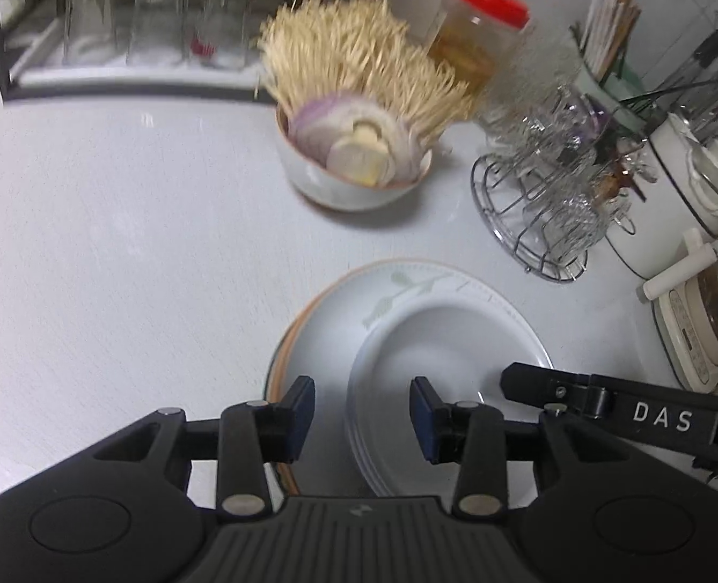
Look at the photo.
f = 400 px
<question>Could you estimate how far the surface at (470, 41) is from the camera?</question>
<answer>35.4 cm</answer>
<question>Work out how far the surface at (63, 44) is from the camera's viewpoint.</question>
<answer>27.8 cm</answer>
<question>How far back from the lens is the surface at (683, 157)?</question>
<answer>34.0 cm</answer>
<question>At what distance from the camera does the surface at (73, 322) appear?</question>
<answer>20.0 cm</answer>
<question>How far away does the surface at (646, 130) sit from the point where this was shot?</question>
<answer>42.4 cm</answer>
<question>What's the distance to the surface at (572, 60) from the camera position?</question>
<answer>37.9 cm</answer>
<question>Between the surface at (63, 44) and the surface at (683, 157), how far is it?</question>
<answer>71.1 cm</answer>
